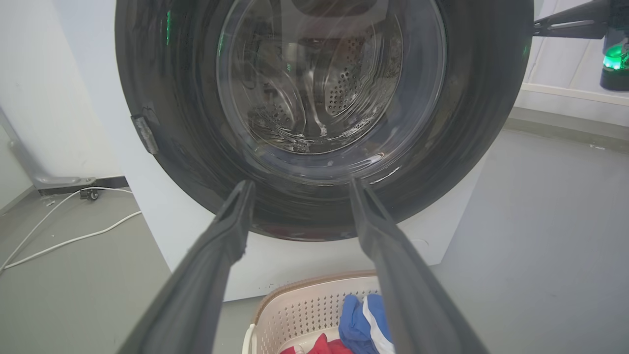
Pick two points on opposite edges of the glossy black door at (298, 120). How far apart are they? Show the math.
Actual size ≈ 48.2 cm
Edge pixels: (132, 120), (505, 120)
Apparent size = 505 - 132 = 373 px
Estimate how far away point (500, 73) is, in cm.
30.0
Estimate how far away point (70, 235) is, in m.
0.75
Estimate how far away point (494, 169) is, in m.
1.02
